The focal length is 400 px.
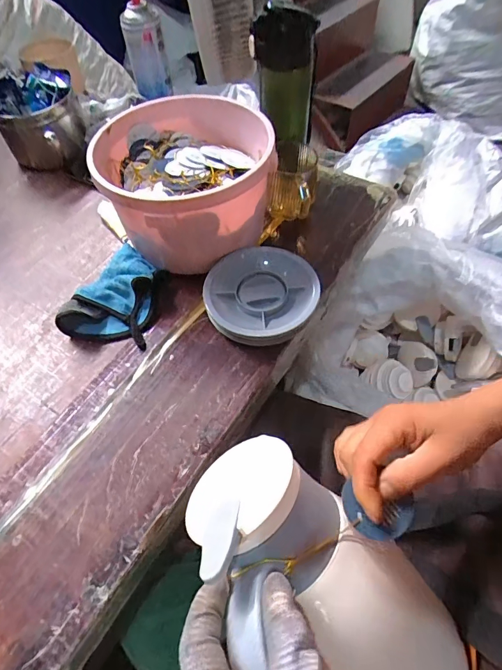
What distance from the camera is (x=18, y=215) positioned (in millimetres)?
645

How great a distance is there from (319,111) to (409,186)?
878mm

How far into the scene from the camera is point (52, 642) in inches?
12.97

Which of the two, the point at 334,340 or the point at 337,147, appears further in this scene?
the point at 337,147

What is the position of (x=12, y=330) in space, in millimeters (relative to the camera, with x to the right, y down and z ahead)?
(-306, -6, 510)

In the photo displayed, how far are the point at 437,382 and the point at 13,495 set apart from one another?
69.9cm

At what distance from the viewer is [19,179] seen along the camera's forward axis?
27.40 inches

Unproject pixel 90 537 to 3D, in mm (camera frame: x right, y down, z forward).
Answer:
(-150, 189, 371)

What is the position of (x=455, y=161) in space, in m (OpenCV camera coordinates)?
(0.565, -0.480, 1.101)

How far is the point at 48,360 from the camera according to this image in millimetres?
480

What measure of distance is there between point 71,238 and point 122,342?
22.9cm

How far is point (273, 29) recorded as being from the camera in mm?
475

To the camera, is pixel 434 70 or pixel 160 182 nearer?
pixel 160 182

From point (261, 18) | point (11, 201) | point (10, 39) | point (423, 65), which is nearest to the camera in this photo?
point (261, 18)

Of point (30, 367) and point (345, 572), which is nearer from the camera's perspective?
point (345, 572)

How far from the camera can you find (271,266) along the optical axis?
1.620 ft

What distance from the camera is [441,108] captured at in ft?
6.619

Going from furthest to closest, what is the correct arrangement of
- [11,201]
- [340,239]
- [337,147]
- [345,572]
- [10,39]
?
[337,147] > [10,39] > [11,201] > [340,239] > [345,572]

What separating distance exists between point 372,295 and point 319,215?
17.4 cm

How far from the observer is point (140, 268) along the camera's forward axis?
0.513 m

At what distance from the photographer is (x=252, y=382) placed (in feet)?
1.481

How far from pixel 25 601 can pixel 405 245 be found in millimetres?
674

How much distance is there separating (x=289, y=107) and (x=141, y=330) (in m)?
0.407
